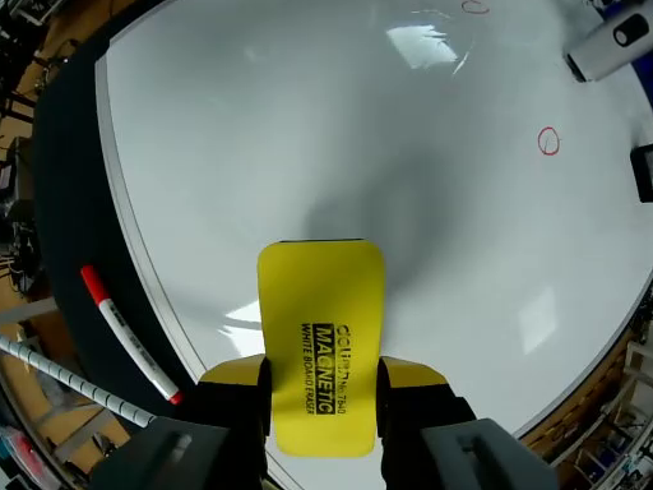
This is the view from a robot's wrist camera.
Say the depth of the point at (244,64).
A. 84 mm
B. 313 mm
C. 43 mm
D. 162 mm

D. 162 mm

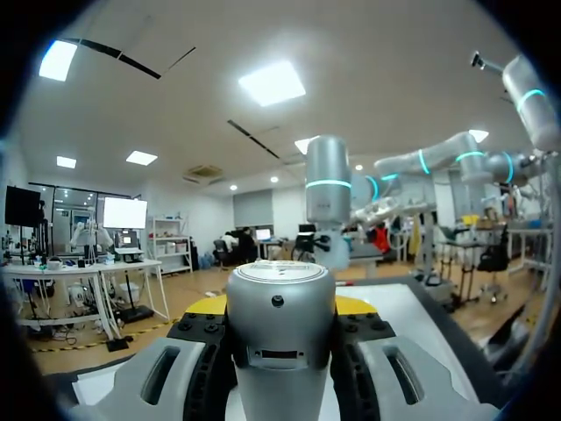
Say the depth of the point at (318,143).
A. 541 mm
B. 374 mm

B. 374 mm

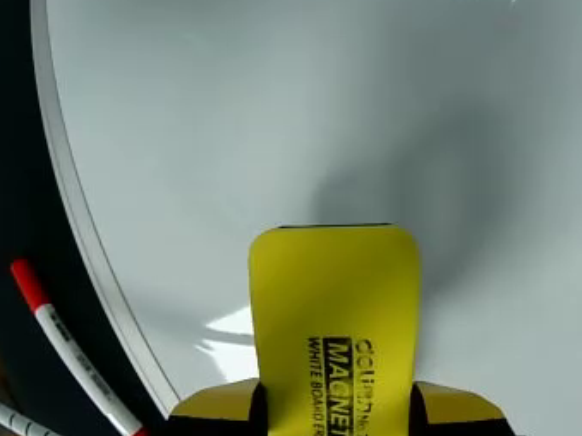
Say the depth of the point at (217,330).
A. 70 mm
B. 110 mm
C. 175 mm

C. 175 mm

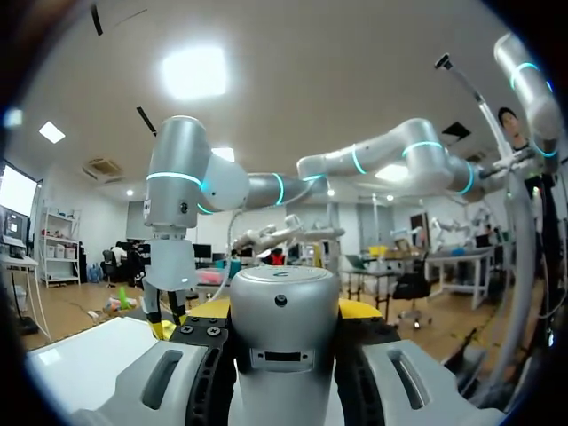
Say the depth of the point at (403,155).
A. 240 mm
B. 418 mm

B. 418 mm

